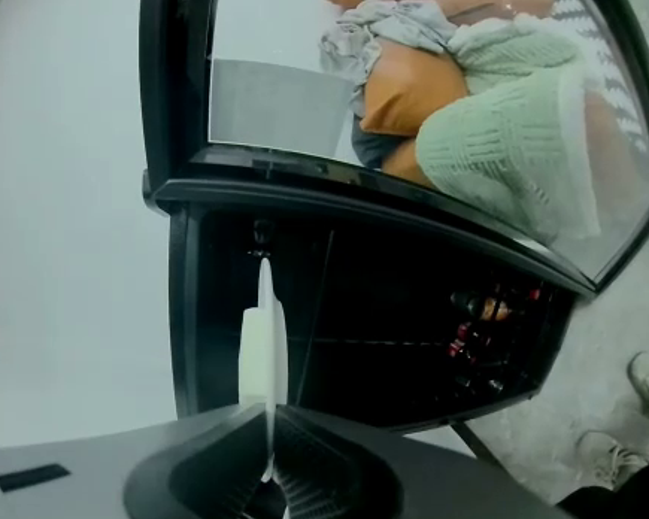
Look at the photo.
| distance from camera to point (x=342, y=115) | 6.7 inches |
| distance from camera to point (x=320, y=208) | 7.3 inches |
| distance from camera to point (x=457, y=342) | 24.8 inches |
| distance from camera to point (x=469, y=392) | 18.2 inches |
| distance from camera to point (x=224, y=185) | 6.3 inches |
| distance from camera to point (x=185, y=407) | 8.9 inches |
